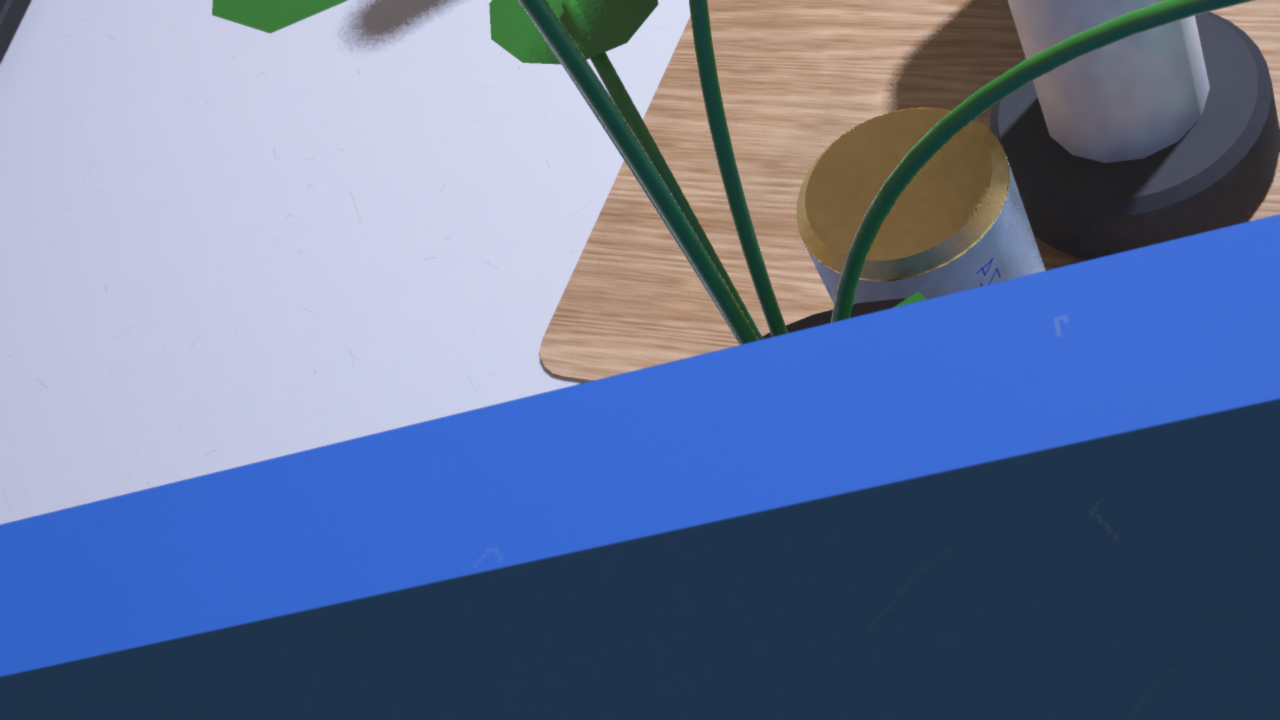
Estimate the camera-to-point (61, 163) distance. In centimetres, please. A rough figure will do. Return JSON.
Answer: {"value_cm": 96}
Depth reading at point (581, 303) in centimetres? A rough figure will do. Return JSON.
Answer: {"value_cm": 78}
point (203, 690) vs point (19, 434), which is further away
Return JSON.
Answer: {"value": "point (19, 434)"}
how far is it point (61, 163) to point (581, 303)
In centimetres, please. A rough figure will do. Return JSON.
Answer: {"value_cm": 32}
